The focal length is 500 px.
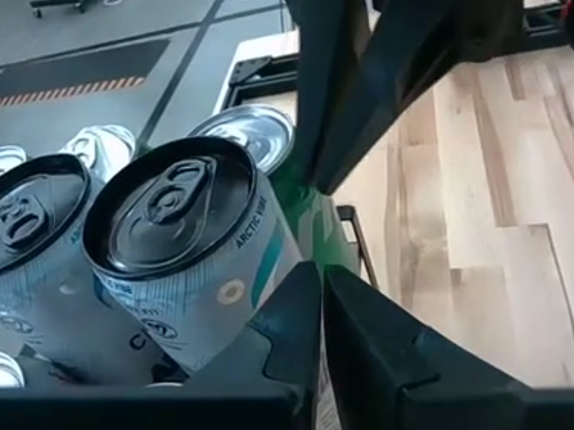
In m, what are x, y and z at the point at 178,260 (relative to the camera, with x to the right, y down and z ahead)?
(-0.027, 0.011, 0.125)

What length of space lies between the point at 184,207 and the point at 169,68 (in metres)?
2.74

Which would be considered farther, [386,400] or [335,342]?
[335,342]

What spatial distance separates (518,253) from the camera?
0.44 metres

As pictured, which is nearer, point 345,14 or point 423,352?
point 423,352

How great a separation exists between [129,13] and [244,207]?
3.79 metres

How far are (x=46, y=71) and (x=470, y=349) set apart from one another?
11.251 feet

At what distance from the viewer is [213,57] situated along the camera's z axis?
103.02 inches

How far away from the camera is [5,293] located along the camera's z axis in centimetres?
14.4

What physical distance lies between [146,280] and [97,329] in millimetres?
50

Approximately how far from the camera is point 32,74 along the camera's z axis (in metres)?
3.20

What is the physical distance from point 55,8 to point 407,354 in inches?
185.02

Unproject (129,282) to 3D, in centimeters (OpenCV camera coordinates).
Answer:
(-4.0, 1.7, 12.6)

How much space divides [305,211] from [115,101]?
2.64m

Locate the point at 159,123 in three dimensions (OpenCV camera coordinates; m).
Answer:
(-0.605, -0.437, 2.328)

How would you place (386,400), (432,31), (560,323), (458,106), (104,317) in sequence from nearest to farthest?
(386,400)
(432,31)
(104,317)
(560,323)
(458,106)

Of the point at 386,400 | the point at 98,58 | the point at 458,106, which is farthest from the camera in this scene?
the point at 98,58

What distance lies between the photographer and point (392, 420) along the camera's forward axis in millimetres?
62

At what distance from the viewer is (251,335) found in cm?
7.2

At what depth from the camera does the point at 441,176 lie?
0.53 meters

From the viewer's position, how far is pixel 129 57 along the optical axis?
2928 mm

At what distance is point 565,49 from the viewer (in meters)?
0.60

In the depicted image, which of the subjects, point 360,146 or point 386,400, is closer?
point 386,400
